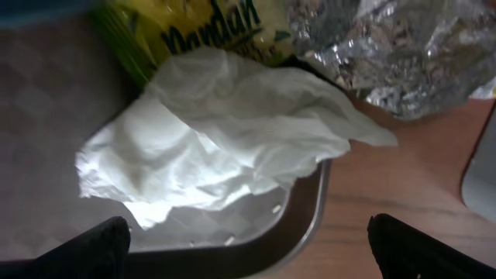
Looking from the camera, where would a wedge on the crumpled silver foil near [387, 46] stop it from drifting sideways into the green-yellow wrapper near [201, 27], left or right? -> left
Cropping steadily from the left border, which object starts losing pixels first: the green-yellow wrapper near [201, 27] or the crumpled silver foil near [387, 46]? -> the green-yellow wrapper
